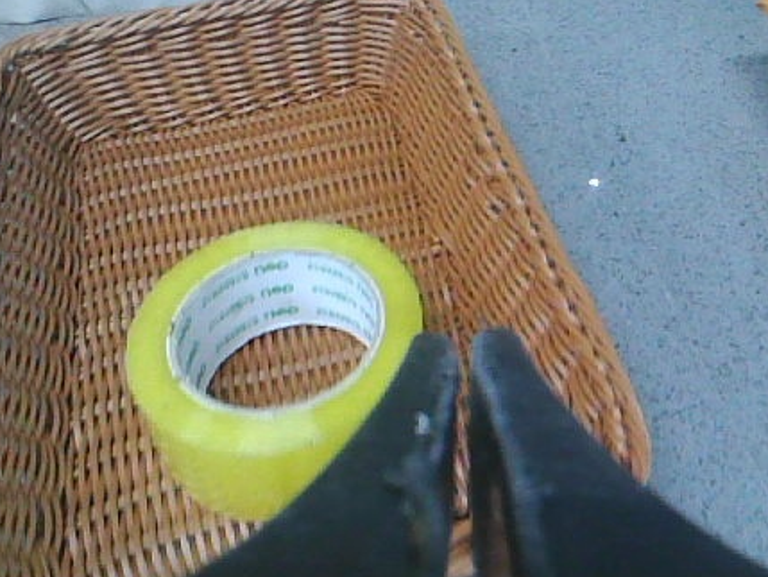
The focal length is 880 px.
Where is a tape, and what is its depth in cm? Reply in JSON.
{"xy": [262, 280], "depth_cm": 36.9}
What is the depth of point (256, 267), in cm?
36.4
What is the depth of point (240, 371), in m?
0.38
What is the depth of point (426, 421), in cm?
8.5
